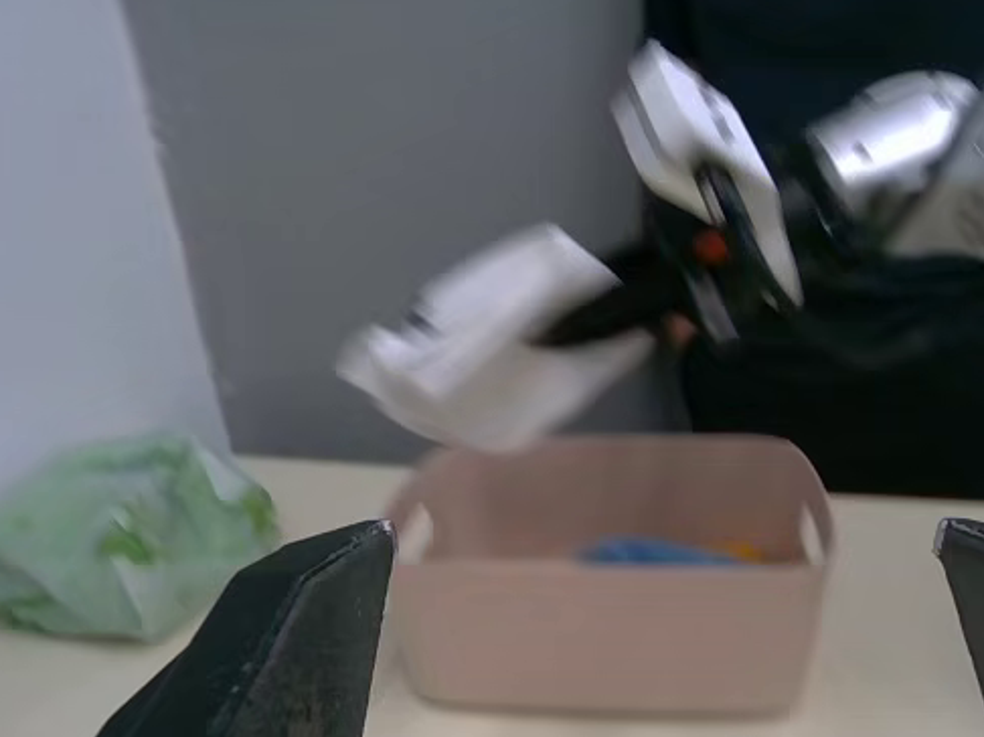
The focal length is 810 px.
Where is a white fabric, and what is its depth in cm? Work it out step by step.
Position in the image: (458, 375)
Opposite edges: (397, 422), (612, 274)
Apparent span = √((612 - 397)² + (422 - 274)²) = 261 px
Physical span ≈ 10.9 cm
Depth = focal length · physical span / apparent span = 810 · 10.9 / 261 = 33.8 cm
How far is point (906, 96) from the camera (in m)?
0.323
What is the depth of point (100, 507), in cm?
52.0
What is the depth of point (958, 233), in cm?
32.0
